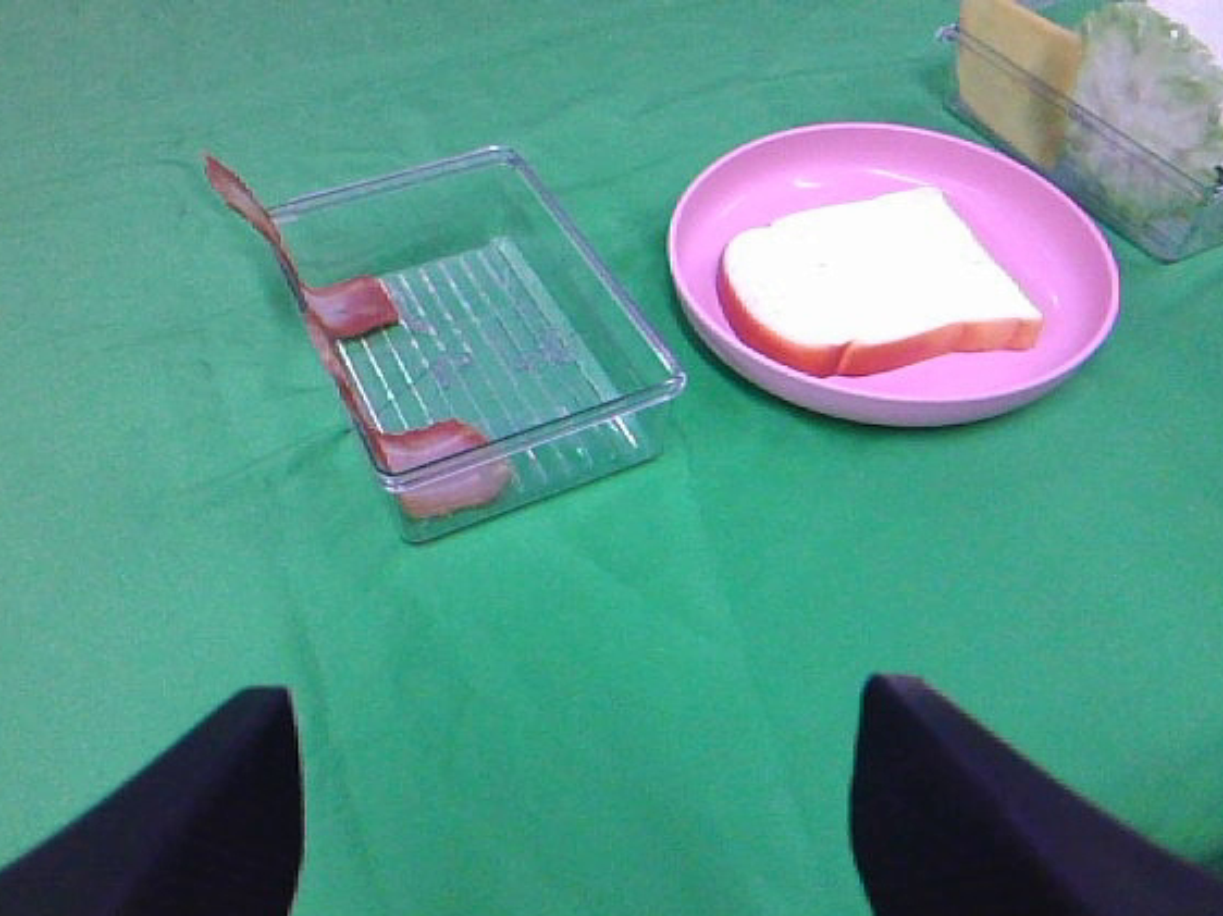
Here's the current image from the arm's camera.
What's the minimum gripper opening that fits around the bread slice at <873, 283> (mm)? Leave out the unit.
133
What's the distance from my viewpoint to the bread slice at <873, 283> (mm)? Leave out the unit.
507
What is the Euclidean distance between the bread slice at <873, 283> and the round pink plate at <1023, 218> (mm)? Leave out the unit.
109
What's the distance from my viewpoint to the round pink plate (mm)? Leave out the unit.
554
